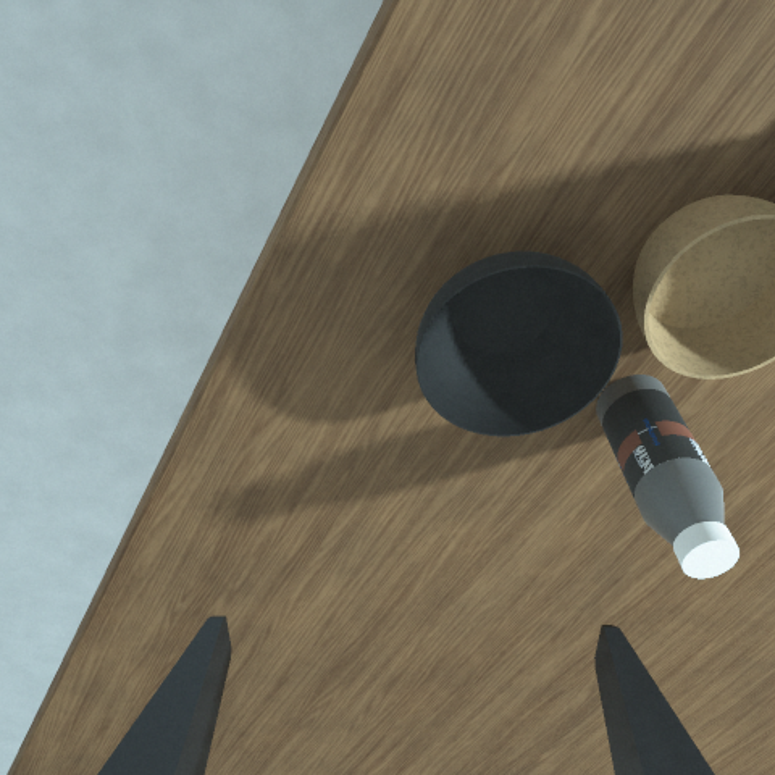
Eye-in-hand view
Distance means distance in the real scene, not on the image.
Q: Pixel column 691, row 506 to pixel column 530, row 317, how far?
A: 0.137 metres
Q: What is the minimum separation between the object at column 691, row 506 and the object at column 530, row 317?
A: 0.042 metres
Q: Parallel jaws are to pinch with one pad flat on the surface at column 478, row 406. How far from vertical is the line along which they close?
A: 69°
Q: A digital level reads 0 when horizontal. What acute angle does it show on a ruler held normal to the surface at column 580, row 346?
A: 33°
